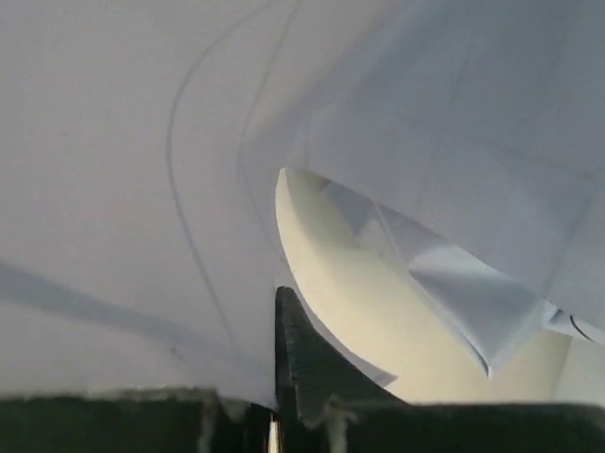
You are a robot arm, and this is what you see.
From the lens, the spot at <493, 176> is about 9.1in away.
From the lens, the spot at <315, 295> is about 12.6in away.
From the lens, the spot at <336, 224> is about 12.7in away.
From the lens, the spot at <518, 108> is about 9.0in away.
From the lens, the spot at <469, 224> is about 9.2in away.
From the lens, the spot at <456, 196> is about 9.4in away.
